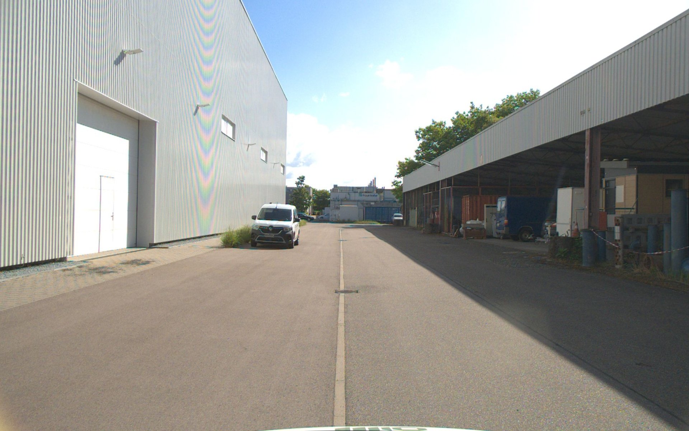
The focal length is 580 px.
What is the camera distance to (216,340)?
272 inches

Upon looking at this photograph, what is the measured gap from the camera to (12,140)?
1188 centimetres

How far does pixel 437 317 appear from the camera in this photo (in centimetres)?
866

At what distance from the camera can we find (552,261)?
17.3m

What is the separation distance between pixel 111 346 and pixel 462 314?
496 centimetres

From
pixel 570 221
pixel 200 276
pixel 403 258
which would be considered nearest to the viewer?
pixel 200 276

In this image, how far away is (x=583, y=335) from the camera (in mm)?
7189

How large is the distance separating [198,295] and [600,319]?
668cm

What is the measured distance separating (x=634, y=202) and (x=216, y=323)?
15753 millimetres

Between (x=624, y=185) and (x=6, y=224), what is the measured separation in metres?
18.1

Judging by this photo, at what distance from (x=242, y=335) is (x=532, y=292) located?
20.2 feet

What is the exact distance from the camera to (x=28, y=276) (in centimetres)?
1160

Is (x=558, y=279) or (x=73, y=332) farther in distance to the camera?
(x=558, y=279)

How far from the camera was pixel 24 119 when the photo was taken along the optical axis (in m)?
12.3

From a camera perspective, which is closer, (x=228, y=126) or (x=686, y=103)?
(x=686, y=103)

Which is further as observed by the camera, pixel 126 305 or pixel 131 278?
pixel 131 278

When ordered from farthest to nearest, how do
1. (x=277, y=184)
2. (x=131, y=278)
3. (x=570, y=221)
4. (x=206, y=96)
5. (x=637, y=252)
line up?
(x=277, y=184)
(x=206, y=96)
(x=570, y=221)
(x=637, y=252)
(x=131, y=278)

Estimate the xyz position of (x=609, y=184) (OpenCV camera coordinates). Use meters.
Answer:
(9.38, -0.96, 20.99)

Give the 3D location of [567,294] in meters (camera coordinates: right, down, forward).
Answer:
(4.02, 1.45, 10.73)

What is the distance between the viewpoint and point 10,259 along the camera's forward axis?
11887 mm

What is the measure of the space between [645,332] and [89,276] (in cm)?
1043

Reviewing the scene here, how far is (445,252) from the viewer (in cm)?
2259

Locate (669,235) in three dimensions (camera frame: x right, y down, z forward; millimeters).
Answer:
(7679, 532, 13935)
